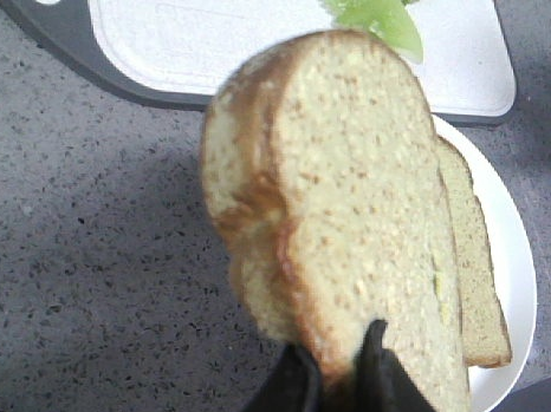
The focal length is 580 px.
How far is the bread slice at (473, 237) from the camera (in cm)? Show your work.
Actual span ≈ 12.9 cm
Opposite edges: (463, 156), (489, 366)
Span in the image = sqrt((489 - 463)^2 + (366 - 156)^2) = 212 px
Distance = focal length * actual span / span in the image = 580 * 12.9 / 212 = 35.3 cm
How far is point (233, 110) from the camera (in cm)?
11.1
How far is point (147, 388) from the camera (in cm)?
23.9
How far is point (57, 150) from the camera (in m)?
0.24
